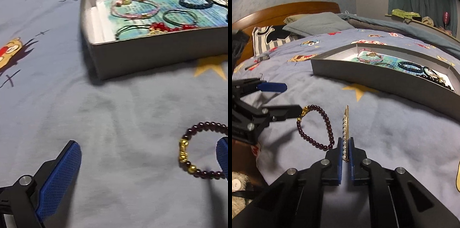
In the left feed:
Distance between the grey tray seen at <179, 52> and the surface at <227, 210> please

13.5 cm

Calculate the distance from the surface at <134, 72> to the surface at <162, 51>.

3.0 cm

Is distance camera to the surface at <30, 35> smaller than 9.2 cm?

nope

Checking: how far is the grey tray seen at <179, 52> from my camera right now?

14.5 cm

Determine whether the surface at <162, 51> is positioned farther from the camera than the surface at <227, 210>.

yep

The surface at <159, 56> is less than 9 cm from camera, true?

nope

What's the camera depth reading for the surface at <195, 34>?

12.9 cm

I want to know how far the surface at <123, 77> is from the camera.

15.3 cm

